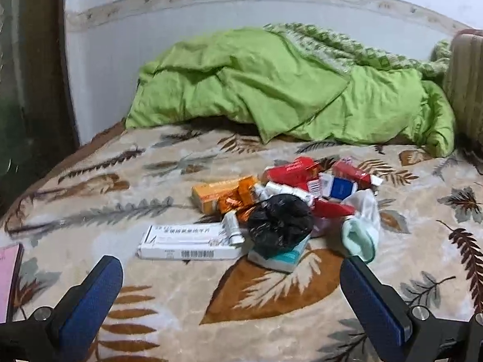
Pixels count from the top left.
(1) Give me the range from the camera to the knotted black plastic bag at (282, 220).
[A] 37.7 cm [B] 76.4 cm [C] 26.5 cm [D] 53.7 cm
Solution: [C] 26.5 cm
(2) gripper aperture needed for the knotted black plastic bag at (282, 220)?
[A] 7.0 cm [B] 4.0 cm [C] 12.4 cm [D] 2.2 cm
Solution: [A] 7.0 cm
